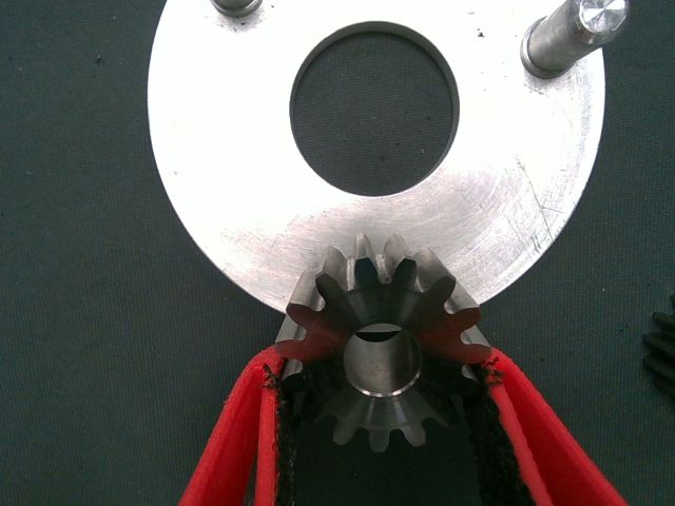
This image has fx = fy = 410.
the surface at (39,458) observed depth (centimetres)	14.9
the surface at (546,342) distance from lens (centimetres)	14.0
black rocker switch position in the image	not in this picture
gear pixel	(382,343)
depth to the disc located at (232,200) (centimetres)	12.8
